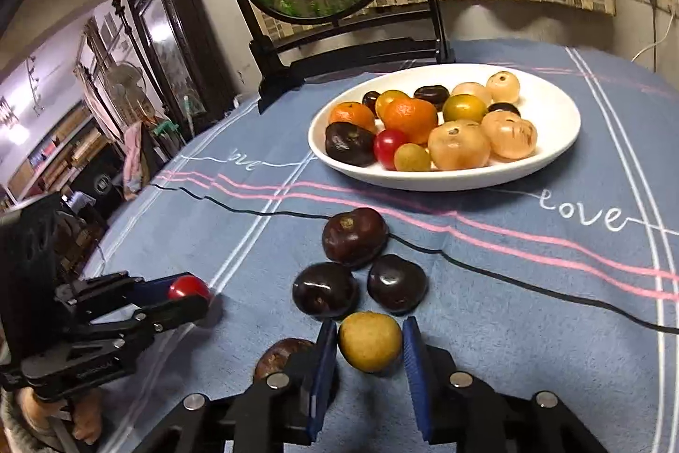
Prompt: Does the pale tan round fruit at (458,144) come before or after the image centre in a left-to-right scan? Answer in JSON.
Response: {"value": "after"}

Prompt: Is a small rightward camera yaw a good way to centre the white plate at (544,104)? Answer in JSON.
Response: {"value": "yes"}

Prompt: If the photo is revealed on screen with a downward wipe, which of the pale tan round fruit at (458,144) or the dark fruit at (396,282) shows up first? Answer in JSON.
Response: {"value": "the pale tan round fruit"}

